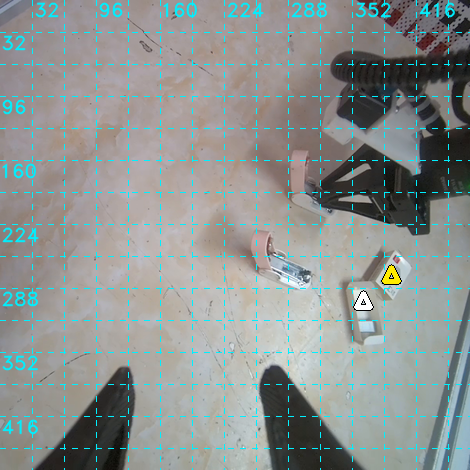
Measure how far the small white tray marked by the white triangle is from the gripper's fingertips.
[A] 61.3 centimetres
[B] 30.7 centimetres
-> B
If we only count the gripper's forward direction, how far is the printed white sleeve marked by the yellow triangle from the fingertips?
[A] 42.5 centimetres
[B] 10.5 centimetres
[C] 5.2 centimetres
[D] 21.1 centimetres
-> D
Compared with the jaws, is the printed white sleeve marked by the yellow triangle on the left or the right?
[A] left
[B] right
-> B
